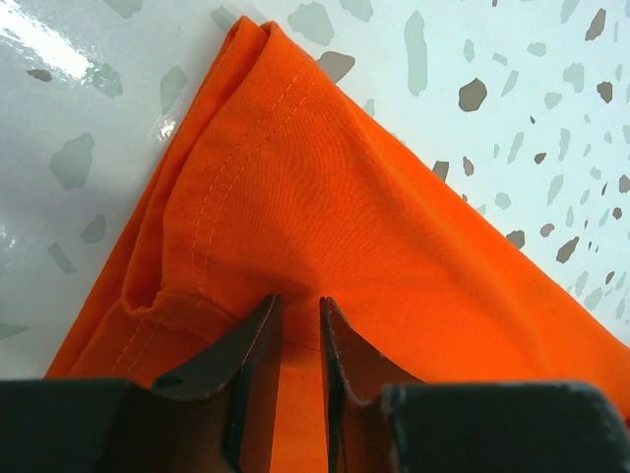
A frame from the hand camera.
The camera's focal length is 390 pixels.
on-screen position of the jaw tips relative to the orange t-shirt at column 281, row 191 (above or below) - Below.
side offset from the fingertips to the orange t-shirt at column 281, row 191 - 0.6 cm to the left.
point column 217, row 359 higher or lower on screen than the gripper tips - Lower.
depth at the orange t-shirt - 14.2 cm.
